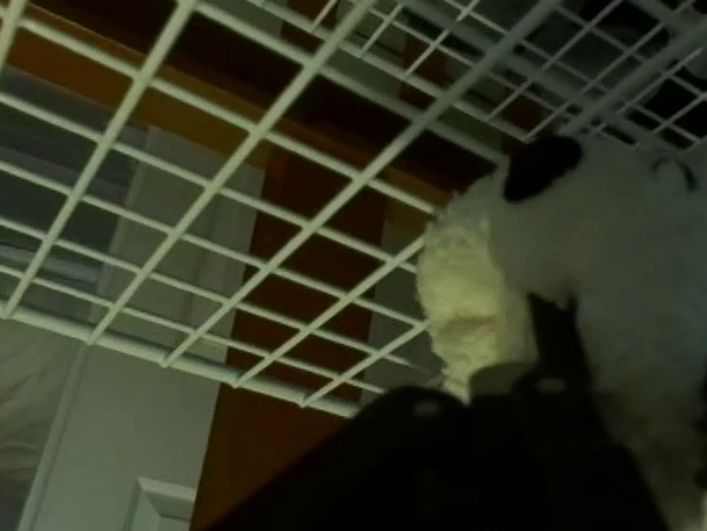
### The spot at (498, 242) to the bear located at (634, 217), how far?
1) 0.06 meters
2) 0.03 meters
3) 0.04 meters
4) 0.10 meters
2) 0.03 meters

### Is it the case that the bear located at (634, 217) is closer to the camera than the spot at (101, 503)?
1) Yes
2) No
1) Yes

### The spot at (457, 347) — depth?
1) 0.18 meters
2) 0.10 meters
1) 0.18 meters

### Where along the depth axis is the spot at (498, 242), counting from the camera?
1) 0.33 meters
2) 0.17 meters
2) 0.17 meters

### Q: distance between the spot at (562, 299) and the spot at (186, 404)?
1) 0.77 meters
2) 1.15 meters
2) 1.15 meters

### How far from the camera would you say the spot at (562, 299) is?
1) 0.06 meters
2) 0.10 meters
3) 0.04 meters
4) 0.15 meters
4) 0.15 meters

